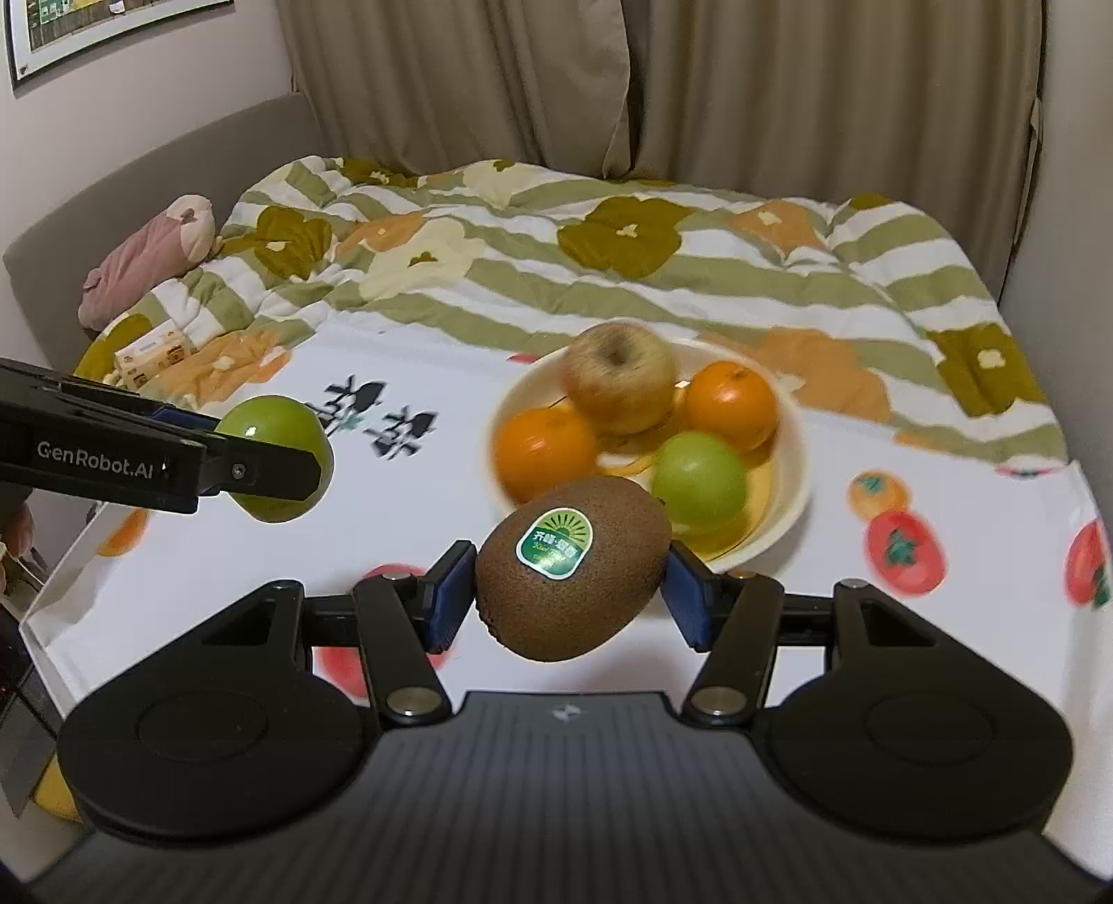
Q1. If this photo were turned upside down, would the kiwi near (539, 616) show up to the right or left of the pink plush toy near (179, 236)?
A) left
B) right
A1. A

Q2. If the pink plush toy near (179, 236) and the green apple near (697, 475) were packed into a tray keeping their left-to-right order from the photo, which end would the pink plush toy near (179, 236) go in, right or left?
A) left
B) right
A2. A

